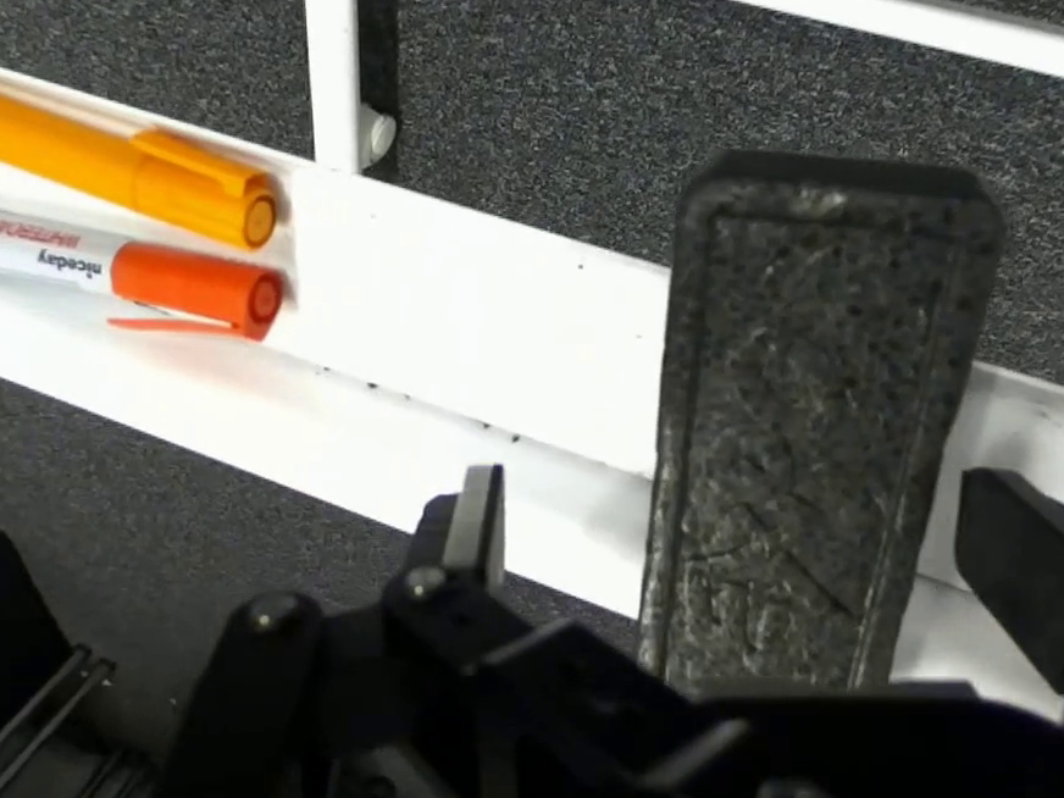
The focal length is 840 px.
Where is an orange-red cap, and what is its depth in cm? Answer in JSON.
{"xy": [186, 281], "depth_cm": 21.6}
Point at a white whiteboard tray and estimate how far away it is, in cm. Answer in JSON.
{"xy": [480, 283], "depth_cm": 19.7}
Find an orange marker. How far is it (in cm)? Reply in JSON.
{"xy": [56, 142], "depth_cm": 20.6}
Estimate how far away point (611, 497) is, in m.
0.216
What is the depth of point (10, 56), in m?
1.241
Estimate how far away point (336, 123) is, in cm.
99.5
